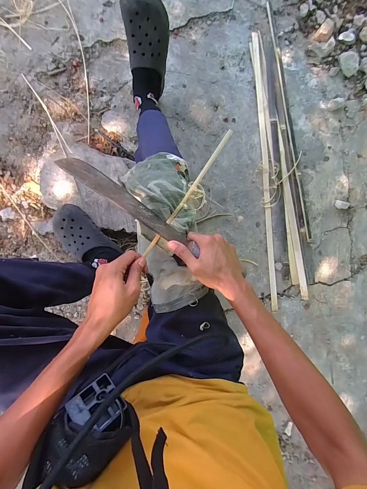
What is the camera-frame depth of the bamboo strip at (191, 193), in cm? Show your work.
Opposite edges: (232, 130), (144, 257)
Real span parallel to the image plane: about 30.9 cm
Span in the image = sqrt((232 - 144)^2 + (257 - 130)^2) = 155 px
Focal length: about 240 px
Depth = focal length * real span / span in the image = 240 * 30.9 / 155 = 47.8 cm
